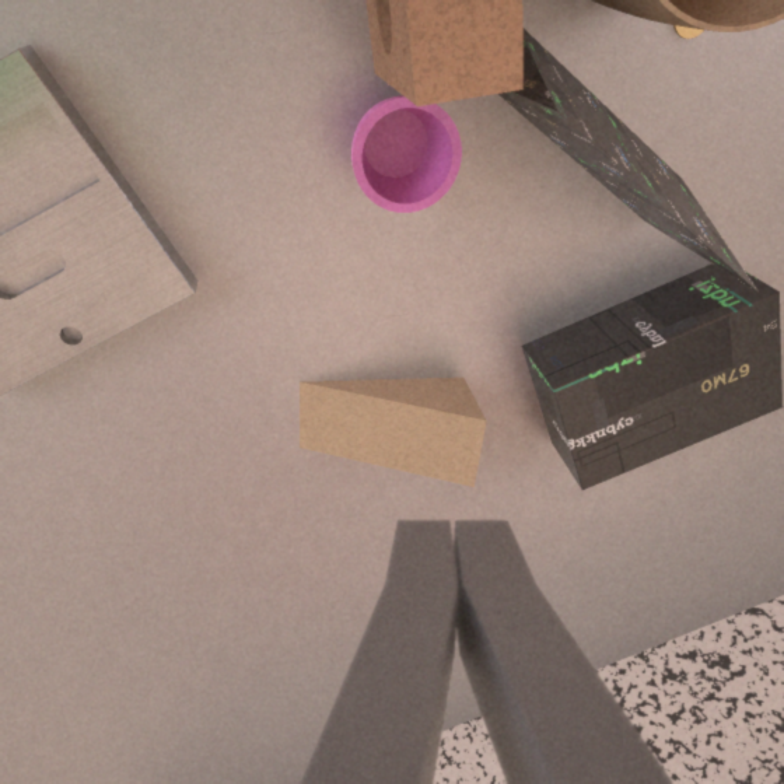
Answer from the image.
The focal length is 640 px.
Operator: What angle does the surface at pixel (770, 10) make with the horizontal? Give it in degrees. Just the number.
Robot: 88
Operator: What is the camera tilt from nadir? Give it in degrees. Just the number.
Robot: 34
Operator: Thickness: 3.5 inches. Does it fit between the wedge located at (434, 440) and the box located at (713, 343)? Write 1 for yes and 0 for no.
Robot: 0
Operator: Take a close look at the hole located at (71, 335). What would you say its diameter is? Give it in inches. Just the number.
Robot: 0.4
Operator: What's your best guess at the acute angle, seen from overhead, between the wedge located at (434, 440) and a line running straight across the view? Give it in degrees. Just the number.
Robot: 4
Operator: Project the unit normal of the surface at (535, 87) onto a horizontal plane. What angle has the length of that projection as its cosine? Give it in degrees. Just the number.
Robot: 0
